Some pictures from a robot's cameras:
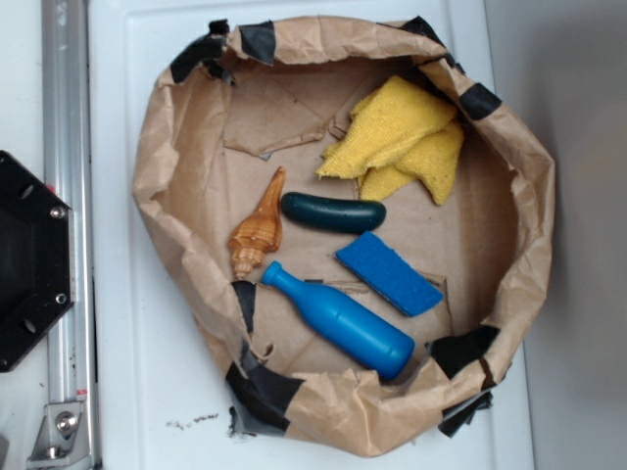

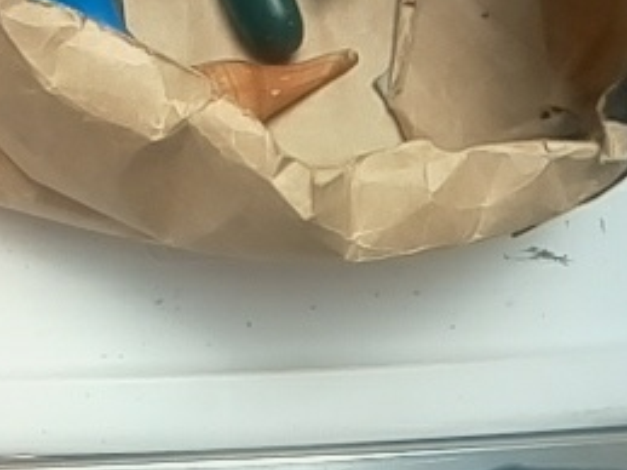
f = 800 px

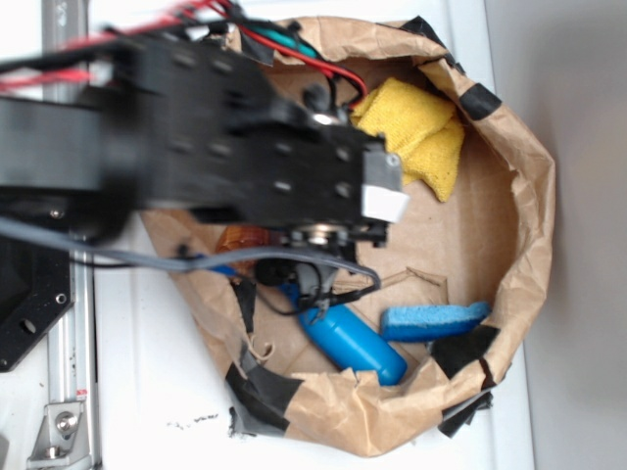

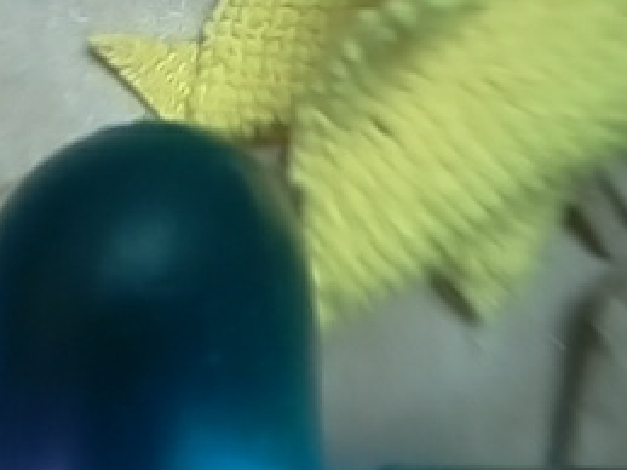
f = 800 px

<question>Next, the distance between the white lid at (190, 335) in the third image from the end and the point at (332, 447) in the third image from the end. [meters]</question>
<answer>0.062 m</answer>
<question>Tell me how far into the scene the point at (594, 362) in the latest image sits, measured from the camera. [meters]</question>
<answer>0.122 m</answer>
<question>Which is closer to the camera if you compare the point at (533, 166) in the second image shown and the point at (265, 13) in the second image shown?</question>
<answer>the point at (533, 166) in the second image shown</answer>
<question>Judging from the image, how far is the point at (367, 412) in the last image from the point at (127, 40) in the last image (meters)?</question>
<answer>0.060 m</answer>
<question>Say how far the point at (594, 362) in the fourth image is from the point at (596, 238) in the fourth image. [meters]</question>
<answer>0.017 m</answer>
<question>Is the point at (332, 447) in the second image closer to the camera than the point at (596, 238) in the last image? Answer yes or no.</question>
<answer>no</answer>
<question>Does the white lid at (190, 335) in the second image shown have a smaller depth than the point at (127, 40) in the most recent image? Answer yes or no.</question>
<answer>no</answer>
